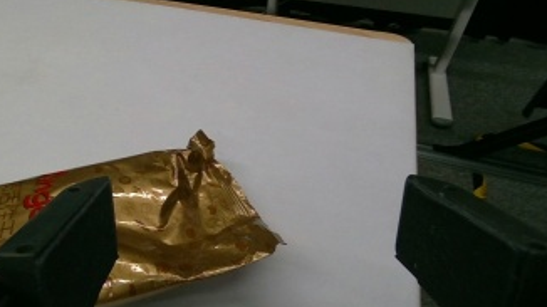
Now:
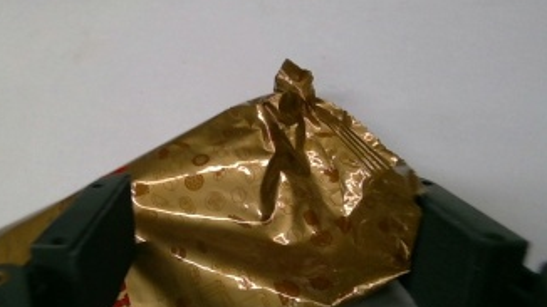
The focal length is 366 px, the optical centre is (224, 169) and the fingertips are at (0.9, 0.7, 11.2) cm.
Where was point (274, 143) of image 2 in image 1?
[178, 181]
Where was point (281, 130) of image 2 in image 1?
[185, 174]
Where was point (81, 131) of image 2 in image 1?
[13, 139]
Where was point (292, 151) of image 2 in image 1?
[189, 190]
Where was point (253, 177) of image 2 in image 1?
[159, 199]
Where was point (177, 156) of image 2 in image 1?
[108, 174]
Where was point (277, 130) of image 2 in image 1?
[183, 173]
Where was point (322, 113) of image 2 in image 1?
[215, 171]
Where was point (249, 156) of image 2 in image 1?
[159, 185]
